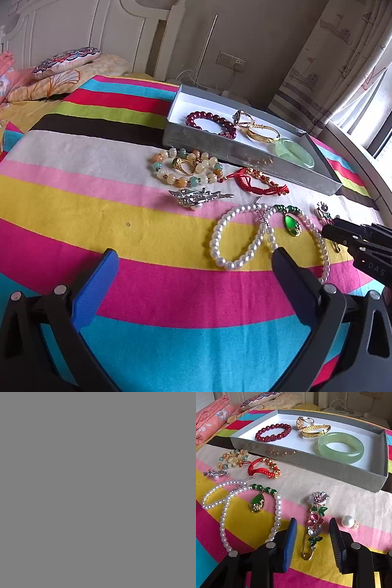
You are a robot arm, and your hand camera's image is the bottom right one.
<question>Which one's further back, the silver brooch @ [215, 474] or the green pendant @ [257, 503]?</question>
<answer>The silver brooch is further.</answer>
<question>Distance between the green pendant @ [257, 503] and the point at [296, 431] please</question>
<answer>About 7.3in apart.</answer>
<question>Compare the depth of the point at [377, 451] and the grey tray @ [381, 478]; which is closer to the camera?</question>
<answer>The grey tray @ [381, 478].</answer>
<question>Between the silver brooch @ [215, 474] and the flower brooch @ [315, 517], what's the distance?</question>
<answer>Estimated: 7.0in.</answer>
